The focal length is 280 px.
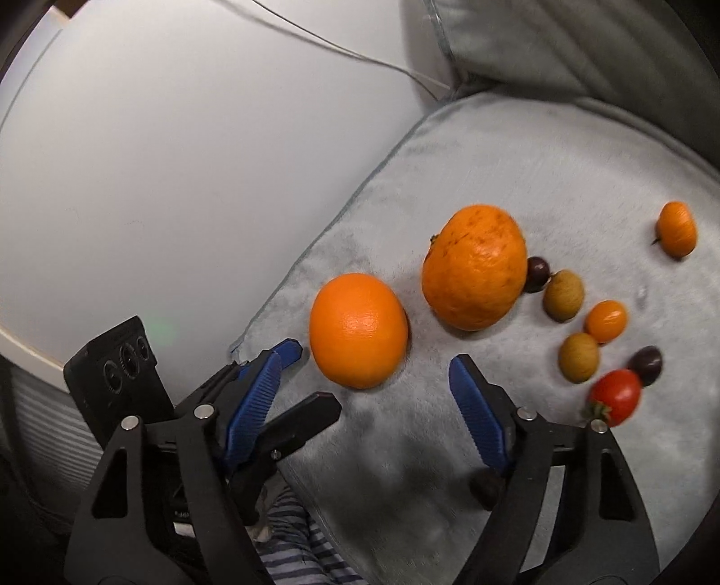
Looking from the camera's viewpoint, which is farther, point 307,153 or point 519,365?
point 307,153

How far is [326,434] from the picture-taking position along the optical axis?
18.3 centimetres

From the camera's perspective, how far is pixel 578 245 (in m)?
0.146

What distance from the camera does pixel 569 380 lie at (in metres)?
0.118

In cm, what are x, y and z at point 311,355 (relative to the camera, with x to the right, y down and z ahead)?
(-4.2, 6.0, 22.3)

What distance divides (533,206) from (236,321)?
0.318 metres

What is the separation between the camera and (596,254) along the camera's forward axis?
5.36 inches

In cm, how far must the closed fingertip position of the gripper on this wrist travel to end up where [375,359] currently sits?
2.6

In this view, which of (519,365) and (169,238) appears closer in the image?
(519,365)

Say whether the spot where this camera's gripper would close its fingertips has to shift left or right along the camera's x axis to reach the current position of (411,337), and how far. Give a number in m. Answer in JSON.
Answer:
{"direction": "right", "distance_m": 0.033}

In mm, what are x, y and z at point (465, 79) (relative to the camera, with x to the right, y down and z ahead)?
(131, -258, 262)

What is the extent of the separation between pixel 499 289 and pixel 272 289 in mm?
250

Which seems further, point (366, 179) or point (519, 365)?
point (366, 179)

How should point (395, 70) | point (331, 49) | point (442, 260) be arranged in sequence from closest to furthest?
point (442, 260), point (331, 49), point (395, 70)

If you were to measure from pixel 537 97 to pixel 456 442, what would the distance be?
1.141ft

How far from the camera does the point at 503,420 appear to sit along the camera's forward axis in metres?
0.067

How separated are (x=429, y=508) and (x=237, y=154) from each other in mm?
311

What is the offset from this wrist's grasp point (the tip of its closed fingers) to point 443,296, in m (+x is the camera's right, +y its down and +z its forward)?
(0.041, -0.030, 0.009)

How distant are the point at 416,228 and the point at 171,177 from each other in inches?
8.77

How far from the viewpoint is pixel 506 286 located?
120mm

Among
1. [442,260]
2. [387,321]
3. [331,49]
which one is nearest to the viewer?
[442,260]

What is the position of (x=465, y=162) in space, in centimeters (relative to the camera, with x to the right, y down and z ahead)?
(9.8, -11.5, 23.2)

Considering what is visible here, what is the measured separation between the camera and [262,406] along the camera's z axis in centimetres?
8.9

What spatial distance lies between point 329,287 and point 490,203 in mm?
143

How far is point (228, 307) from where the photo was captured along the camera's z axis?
28.3 centimetres

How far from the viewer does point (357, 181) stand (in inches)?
11.93

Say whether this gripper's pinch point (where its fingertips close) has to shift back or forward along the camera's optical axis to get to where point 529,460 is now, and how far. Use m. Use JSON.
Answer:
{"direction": "back", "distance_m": 0.079}
